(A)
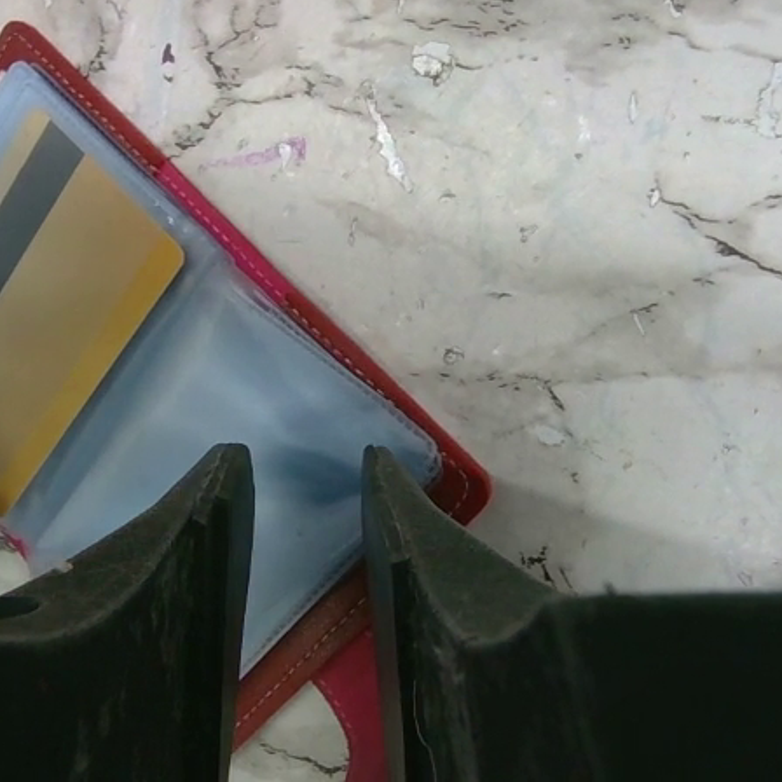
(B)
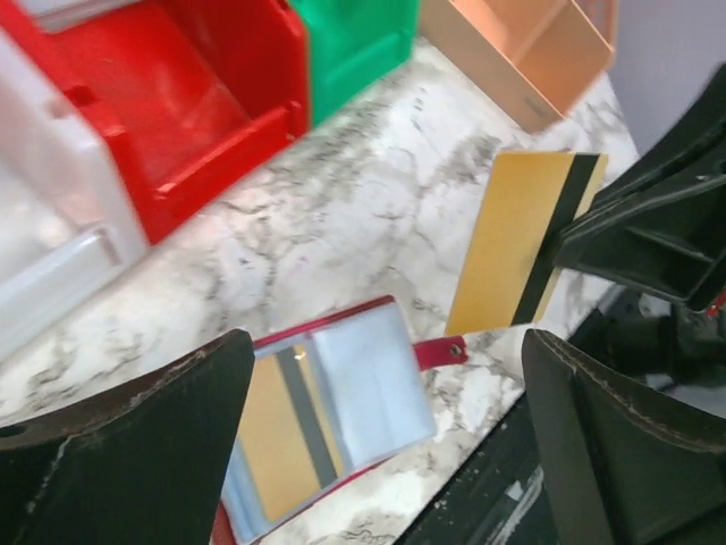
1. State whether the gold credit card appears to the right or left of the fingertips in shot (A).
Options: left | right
left
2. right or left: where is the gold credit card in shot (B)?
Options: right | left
right
